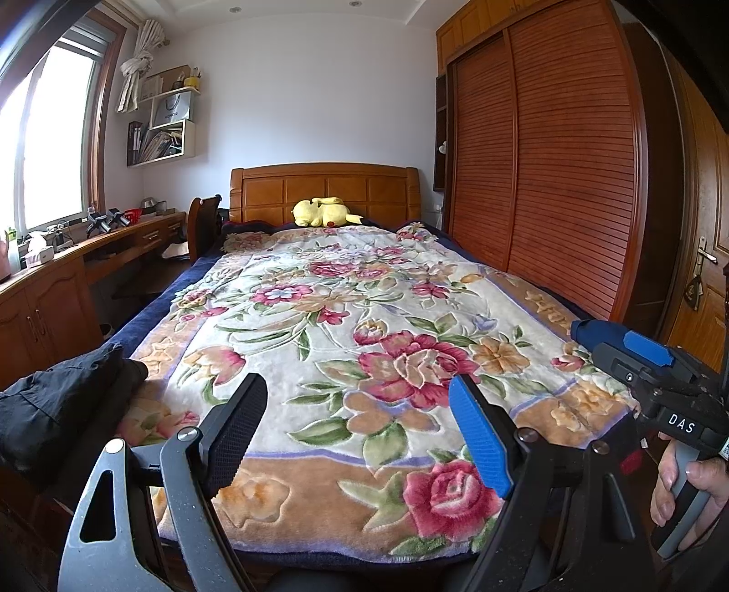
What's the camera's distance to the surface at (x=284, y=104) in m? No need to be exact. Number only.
1.6

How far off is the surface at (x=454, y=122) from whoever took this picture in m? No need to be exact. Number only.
1.5

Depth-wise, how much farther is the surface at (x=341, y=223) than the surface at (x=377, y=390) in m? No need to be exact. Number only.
1.3

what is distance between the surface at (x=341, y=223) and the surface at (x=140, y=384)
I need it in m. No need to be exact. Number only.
1.5

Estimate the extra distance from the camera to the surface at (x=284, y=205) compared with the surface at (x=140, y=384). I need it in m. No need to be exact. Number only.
1.4

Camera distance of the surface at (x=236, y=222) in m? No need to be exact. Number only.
1.7

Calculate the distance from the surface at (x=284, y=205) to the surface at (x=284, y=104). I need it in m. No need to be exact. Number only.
0.8

